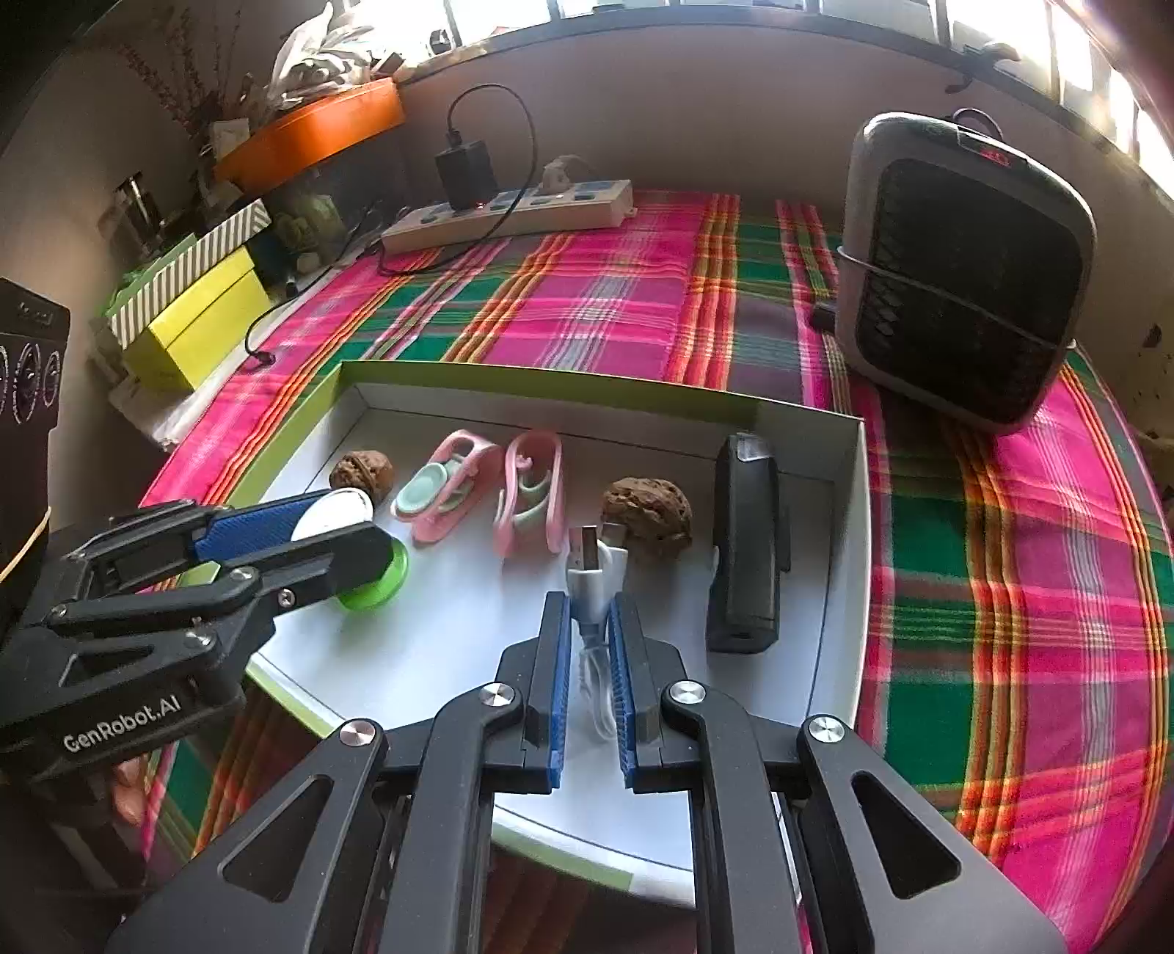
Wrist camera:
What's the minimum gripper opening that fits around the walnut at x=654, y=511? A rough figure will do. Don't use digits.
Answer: three centimetres
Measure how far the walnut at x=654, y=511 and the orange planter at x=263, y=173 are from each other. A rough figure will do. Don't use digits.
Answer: sixty centimetres
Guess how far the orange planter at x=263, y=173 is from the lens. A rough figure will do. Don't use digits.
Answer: thirty-four centimetres
